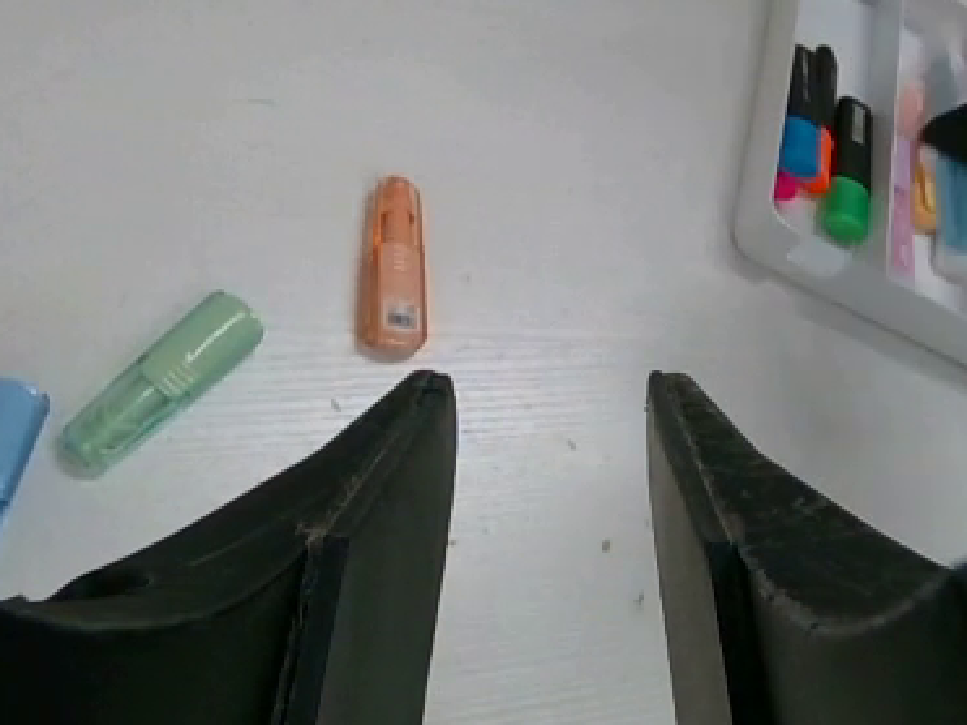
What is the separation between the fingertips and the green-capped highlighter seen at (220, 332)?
Approx. 278 millimeters.
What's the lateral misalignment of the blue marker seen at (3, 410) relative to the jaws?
Left 194 millimeters.
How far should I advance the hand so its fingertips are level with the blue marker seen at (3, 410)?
Approx. 103 millimeters.
